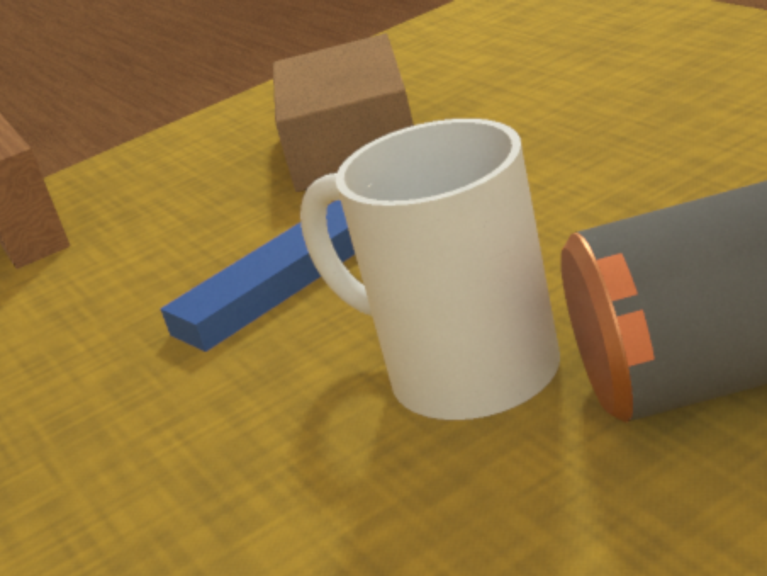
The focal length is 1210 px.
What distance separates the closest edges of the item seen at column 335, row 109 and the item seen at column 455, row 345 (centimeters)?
15
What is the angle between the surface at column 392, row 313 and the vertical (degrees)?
0
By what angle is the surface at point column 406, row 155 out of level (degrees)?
90
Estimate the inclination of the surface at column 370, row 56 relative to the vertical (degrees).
90
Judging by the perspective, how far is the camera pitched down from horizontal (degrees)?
29
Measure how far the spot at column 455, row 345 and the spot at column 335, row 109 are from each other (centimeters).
23
